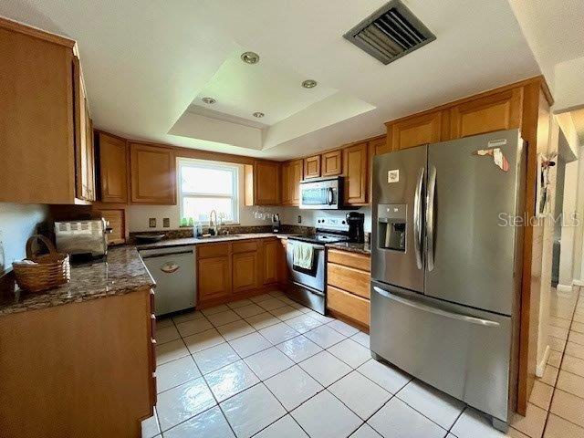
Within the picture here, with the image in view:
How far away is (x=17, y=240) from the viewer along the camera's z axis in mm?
1542

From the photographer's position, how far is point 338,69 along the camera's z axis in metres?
1.46

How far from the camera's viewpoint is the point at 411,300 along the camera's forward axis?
183cm

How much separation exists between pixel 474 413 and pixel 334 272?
1584mm

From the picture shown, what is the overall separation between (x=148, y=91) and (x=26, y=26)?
0.69 m

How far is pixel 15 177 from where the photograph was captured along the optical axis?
1.12 m

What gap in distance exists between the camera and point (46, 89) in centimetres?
117

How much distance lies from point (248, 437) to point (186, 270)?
1986 millimetres

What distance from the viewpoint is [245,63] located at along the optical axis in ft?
6.08

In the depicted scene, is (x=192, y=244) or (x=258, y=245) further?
(x=258, y=245)

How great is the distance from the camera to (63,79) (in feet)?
3.92

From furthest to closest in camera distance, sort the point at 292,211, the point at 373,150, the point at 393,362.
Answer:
the point at 292,211 → the point at 373,150 → the point at 393,362

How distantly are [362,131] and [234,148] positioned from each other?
1.68m

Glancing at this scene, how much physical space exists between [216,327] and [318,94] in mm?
2679

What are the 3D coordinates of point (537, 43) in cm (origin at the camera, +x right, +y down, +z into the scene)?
(137, -98, 136)

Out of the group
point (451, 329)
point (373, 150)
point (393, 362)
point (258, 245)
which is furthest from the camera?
point (258, 245)

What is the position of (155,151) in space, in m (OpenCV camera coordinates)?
(-1.72, -0.85, 3.08)

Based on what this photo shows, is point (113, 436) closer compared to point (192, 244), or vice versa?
point (113, 436)

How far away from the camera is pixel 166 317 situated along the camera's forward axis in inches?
116

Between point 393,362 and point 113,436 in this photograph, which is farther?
point 393,362

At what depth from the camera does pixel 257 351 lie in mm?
2246

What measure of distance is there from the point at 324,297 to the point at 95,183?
284cm

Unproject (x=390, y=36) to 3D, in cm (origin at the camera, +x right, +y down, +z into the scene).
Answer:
(47, -88, 118)
